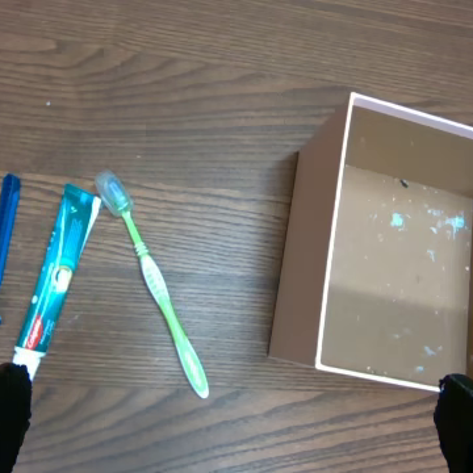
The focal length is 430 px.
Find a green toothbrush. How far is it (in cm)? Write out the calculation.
Location: (114, 196)
Endpoints: (103, 171), (208, 390)
Size in pixels = √((208 - 103)² + (390 - 171)²) = 243 px
Real size ≈ 18.5 cm
Depth = focal length · real size / size in pixels = 430 · 18.5 / 243 = 32.7 cm
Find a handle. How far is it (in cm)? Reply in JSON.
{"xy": [9, 196], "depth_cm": 32.0}
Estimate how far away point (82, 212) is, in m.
0.325
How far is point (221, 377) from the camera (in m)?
0.334
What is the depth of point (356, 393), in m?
0.353
